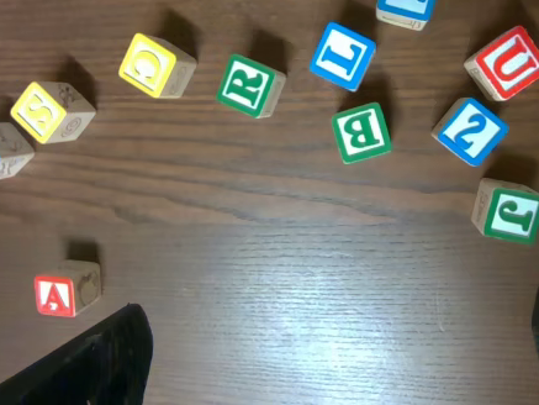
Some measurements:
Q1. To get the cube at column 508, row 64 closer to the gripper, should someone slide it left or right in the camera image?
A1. left

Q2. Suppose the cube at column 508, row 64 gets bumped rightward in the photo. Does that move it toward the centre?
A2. no

